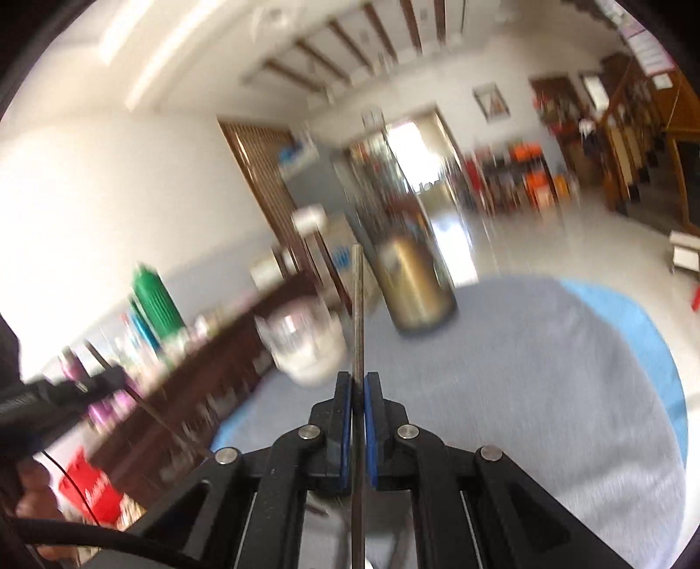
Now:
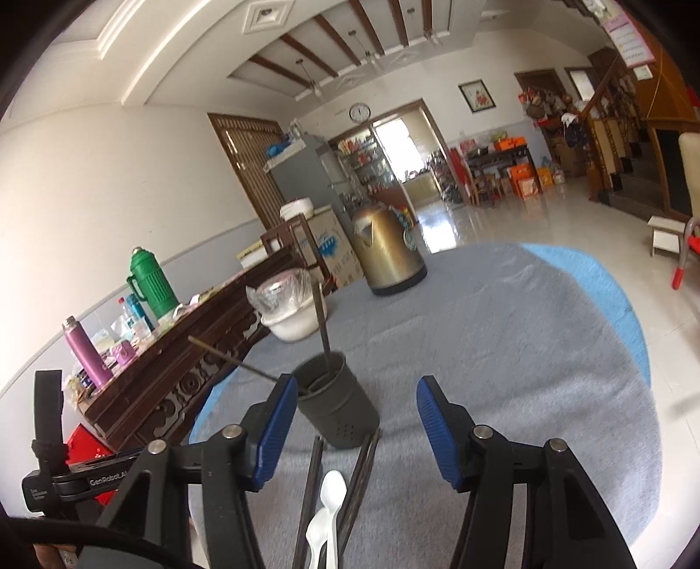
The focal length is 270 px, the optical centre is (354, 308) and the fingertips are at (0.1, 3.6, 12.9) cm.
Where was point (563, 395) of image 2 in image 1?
[608, 485]
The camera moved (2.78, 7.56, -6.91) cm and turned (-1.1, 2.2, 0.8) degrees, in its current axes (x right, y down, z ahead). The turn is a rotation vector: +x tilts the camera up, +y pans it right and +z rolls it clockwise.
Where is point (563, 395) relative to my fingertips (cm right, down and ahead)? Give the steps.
Same point in image 1: (608, 485)
Lens distortion: too large to triangulate
Estimated depth ≈ 20.5 cm
Right of the camera ≈ 21.6 cm
Down from the camera ≈ 8.9 cm
Offset = (right, down, depth) - fingertips = (21.6, 8.9, 20.5) - (0.1, 3.6, 12.9) = (21.5, 5.3, 7.6) cm
Between the fingers? no
